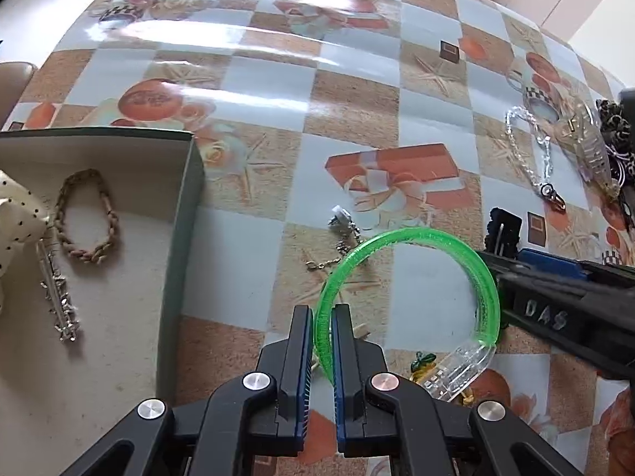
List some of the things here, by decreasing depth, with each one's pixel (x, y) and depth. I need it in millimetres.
1. clear plastic hair clip: [580, 132]; 248 mm
2. silver chain bracelet: [543, 185]; 232 mm
3. silver hair clip: [342, 220]; 197 mm
4. brown braided bracelet: [95, 255]; 159 mm
5. silver hair clip: [54, 283]; 150 mm
6. clear plastic hair clip: [452, 374]; 124 mm

